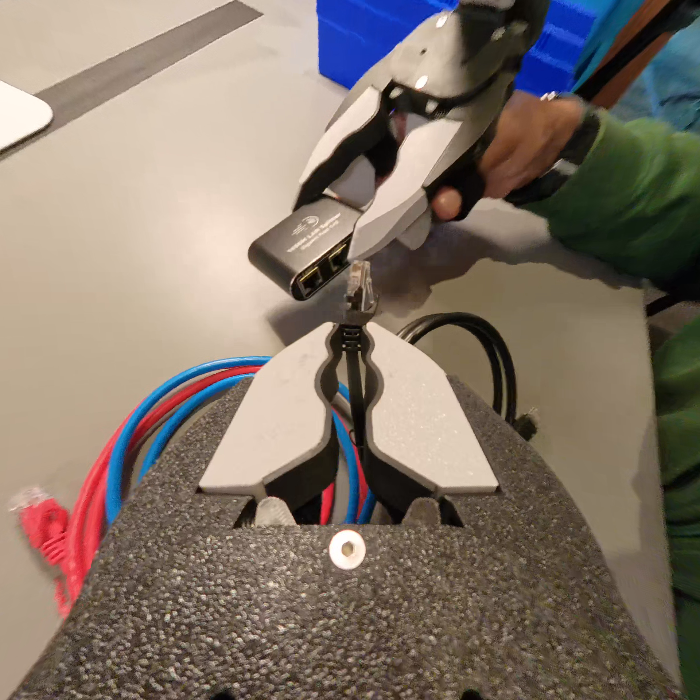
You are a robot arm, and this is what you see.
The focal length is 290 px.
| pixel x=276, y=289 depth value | 230 mm |
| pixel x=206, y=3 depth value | 398 mm |
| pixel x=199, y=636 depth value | 41 mm |
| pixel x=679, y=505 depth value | 206 mm |
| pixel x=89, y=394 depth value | 175 mm |
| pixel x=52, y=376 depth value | 175 mm |
